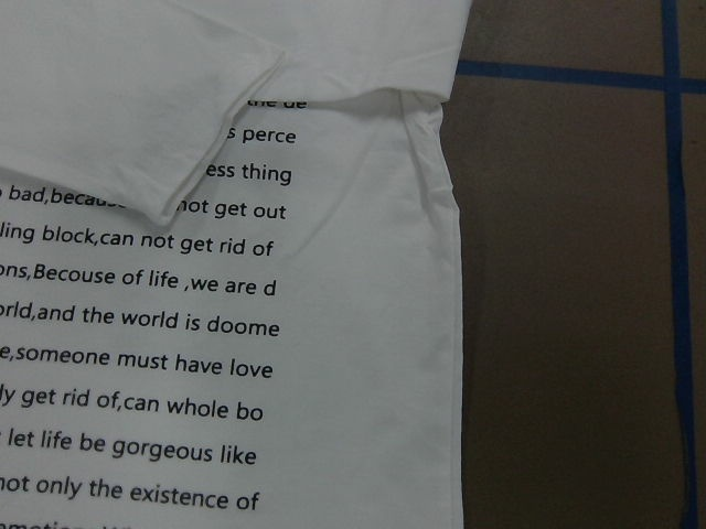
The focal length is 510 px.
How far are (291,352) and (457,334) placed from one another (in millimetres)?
91

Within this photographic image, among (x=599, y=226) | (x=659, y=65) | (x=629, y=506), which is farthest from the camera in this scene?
(x=659, y=65)

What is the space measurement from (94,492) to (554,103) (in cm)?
33.9

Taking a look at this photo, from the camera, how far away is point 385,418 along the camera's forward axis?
0.270 metres

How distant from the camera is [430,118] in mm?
299

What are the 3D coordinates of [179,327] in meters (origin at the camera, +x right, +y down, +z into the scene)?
(-0.096, 0.036, 0.280)

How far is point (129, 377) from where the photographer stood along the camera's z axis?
27.5 cm

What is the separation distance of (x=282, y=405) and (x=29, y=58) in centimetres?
26.2

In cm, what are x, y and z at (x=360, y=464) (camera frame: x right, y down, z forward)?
(0.3, 10.5, 26.5)

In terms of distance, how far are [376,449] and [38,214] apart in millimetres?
233

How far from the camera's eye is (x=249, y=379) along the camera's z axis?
274 mm

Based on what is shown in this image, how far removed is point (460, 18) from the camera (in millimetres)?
306

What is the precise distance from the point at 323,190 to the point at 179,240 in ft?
0.287

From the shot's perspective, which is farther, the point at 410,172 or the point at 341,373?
the point at 410,172

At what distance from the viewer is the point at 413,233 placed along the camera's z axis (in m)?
0.292

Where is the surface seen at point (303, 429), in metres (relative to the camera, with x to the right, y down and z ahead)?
(-0.027, 0.088, 0.269)

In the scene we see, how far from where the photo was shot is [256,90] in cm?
30.6

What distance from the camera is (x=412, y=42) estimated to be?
308mm

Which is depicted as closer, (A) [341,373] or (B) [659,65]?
(A) [341,373]

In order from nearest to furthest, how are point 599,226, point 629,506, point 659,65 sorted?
point 629,506
point 599,226
point 659,65

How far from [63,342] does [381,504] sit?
0.628 ft

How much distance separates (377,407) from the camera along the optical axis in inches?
10.68
